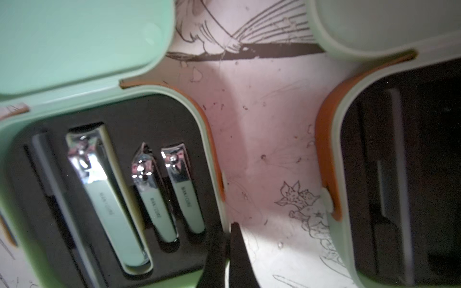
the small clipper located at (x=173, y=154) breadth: 1 centimeter
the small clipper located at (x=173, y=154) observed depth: 8 centimeters
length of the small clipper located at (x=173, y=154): 5 centimeters
